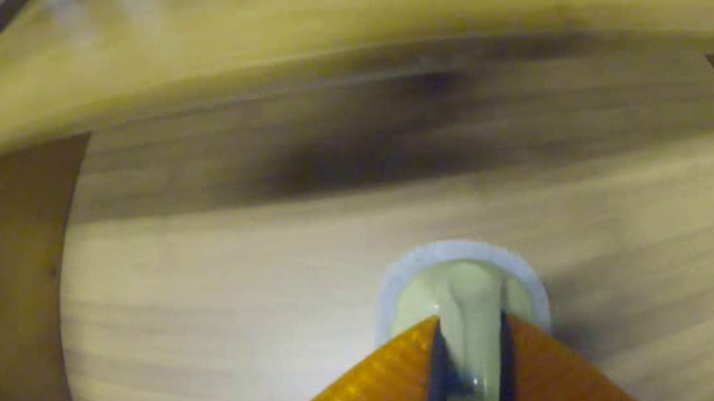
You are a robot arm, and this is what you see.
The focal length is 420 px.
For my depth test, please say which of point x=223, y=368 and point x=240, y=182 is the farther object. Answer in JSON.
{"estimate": "point x=240, y=182"}
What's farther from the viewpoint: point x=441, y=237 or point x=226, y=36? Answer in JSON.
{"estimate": "point x=441, y=237"}
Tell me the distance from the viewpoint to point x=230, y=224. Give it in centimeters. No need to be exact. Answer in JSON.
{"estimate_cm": 23}
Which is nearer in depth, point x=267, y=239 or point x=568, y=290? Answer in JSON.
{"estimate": "point x=568, y=290"}
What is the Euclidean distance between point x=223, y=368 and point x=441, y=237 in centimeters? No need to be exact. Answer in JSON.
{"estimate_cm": 14}
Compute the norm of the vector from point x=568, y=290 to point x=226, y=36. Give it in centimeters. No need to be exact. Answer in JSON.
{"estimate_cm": 19}
